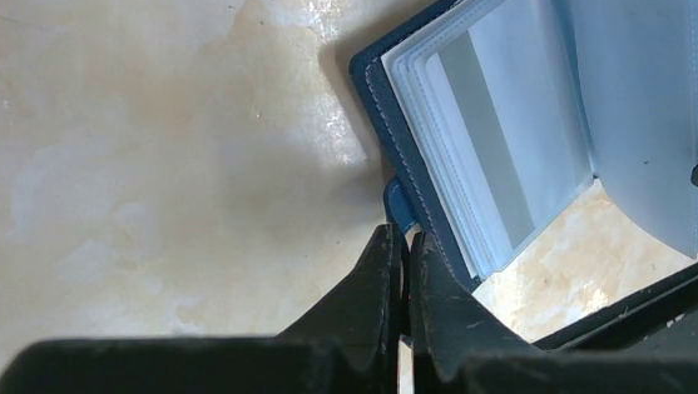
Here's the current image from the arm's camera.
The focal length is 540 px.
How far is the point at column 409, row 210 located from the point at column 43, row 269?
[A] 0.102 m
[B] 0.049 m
A
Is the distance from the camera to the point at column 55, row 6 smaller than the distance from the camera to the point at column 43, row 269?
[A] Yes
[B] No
A
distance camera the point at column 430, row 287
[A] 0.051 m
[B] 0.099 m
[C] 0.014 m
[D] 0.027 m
B
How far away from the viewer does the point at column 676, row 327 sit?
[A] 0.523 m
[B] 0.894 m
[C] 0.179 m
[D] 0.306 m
D
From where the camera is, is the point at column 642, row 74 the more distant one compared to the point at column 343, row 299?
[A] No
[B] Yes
B
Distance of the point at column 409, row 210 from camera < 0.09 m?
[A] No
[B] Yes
A
